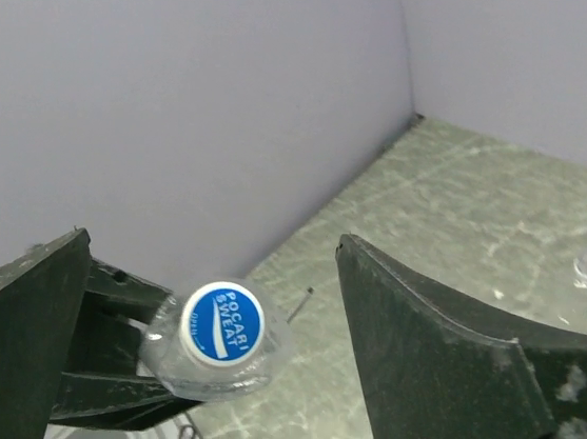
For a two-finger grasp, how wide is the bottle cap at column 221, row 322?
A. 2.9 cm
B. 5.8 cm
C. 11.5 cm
A
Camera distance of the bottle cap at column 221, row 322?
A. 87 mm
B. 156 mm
B
